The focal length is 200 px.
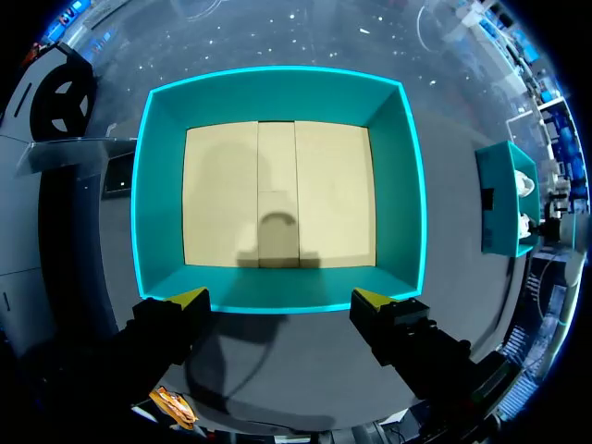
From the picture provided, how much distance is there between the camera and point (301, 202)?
0.332 metres

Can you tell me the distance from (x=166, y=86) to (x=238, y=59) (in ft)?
0.760

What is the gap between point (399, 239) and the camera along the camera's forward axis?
0.261 metres

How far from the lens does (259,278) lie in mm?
280

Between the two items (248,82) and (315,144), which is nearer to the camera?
(248,82)

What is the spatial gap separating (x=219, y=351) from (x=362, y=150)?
1.650 ft

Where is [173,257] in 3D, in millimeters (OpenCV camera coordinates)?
(-196, 62, 287)

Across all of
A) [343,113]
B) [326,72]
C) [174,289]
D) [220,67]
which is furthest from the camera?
[220,67]

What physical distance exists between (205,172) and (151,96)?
0.570 ft

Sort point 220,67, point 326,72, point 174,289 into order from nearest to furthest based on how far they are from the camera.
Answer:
point 326,72, point 174,289, point 220,67

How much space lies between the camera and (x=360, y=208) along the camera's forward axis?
33.6 cm

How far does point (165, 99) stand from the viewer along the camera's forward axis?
0.213 meters

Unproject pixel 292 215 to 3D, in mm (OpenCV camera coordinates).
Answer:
(6, -9, 332)

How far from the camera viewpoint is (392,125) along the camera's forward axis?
244 millimetres

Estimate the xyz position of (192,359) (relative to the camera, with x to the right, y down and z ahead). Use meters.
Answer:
(-0.227, 0.325, 0.334)

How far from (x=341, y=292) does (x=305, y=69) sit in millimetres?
289

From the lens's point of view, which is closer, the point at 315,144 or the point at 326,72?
the point at 326,72

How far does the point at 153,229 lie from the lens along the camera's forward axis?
23.3 cm

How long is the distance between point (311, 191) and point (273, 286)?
16.9cm

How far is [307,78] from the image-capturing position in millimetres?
212

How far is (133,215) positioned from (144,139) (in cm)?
10.5

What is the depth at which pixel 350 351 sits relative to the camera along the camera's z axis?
344 millimetres
